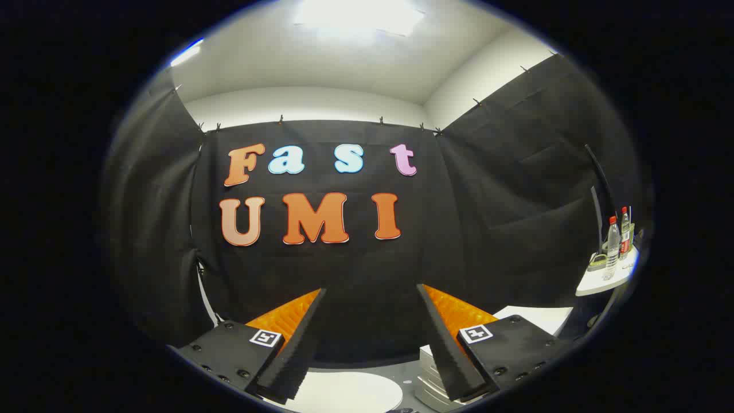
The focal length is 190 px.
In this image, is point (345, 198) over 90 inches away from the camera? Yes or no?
No.
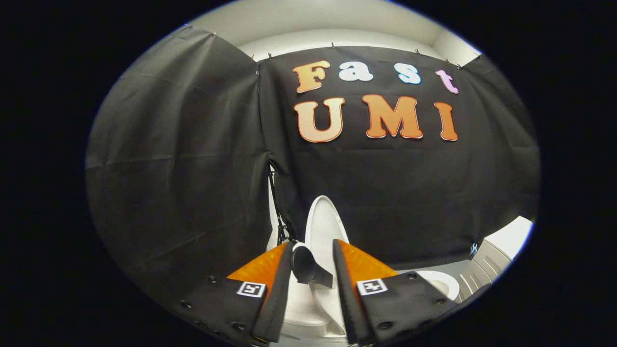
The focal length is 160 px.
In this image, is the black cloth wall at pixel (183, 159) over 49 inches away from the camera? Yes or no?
No.
